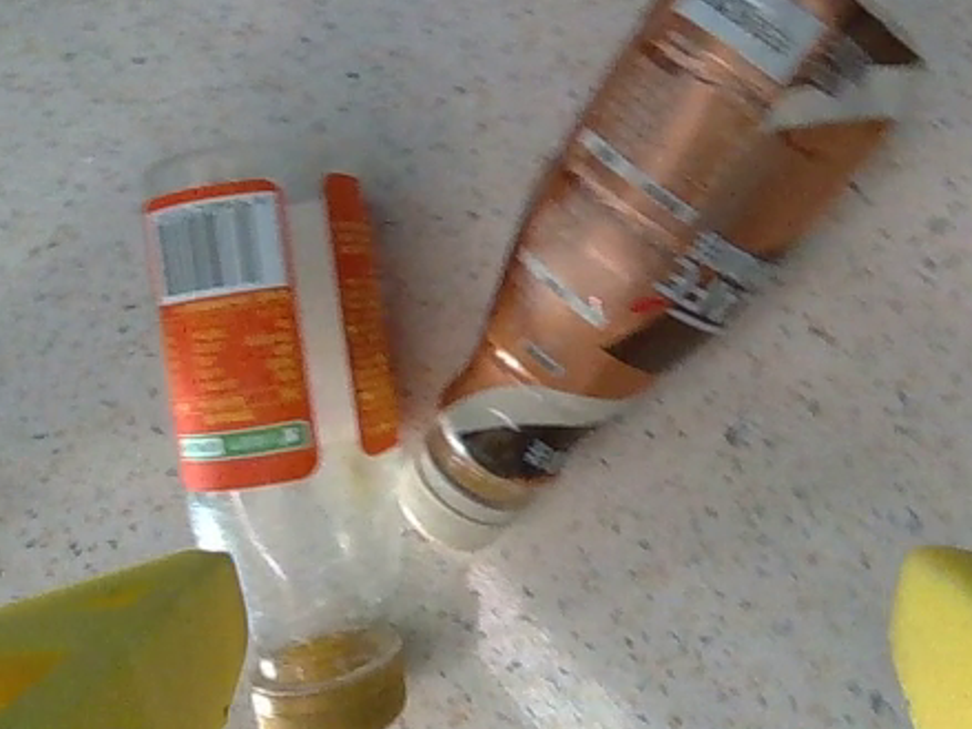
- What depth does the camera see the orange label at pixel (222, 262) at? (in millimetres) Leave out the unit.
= 213
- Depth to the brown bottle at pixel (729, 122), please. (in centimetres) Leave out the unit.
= 17.3
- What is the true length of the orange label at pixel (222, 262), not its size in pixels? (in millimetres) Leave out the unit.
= 74
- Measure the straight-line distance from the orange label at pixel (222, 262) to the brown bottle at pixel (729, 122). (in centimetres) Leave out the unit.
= 12.6
